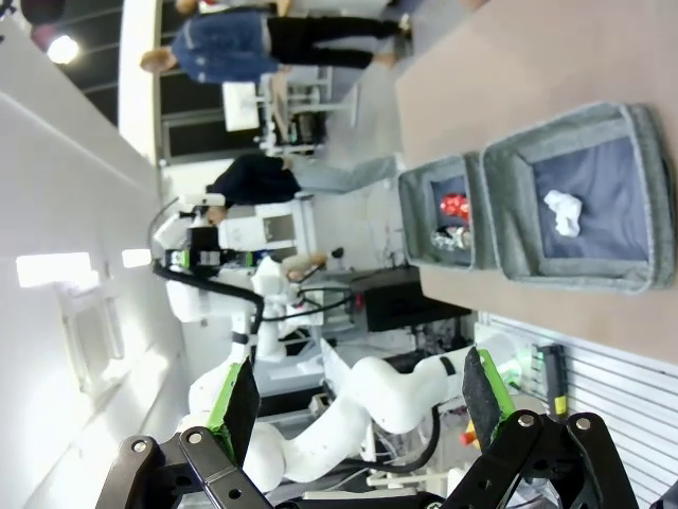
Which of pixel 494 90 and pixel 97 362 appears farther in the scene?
pixel 97 362

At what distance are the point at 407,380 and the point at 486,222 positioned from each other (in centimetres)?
38.4

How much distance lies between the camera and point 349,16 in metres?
2.374

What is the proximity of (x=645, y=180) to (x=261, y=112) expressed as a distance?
6107 millimetres

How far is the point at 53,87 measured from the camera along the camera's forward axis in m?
2.277

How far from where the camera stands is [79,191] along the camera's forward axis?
2.820 meters

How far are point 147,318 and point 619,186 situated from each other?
4726 mm

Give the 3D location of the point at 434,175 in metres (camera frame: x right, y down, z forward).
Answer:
(0.231, -0.205, 0.876)

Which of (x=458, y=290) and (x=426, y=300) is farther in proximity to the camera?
(x=426, y=300)

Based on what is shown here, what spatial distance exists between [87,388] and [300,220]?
4.514 meters

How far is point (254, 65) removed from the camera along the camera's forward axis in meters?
2.227

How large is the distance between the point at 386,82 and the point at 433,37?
0.908m

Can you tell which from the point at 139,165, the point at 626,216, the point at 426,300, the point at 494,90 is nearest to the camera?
the point at 626,216

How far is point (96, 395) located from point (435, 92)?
3.035 metres

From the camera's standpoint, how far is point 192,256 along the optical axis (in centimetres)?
62.3

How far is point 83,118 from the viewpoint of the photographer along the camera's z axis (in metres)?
2.944

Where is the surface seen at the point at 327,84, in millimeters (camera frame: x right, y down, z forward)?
(-107, -2362, 4789)

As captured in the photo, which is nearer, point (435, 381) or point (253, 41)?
point (435, 381)

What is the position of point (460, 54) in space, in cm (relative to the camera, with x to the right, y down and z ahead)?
(25.4, -42.6, 69.1)

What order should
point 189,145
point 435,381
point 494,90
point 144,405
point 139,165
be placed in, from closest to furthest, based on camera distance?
point 494,90 → point 435,381 → point 144,405 → point 139,165 → point 189,145

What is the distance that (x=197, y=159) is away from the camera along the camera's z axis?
231.62 inches

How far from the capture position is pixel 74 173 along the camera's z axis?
272.9 centimetres

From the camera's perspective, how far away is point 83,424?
212.3 cm
